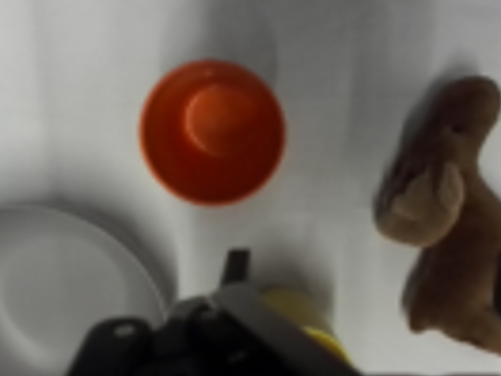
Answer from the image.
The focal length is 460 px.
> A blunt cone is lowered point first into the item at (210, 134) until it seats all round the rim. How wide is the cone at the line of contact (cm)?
7.4
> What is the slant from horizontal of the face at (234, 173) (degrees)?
78
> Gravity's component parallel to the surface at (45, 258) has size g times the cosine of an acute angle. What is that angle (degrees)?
88
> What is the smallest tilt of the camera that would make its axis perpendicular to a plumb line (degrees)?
78
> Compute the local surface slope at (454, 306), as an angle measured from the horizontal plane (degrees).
30
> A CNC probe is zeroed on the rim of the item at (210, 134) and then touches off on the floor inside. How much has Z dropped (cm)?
6.9
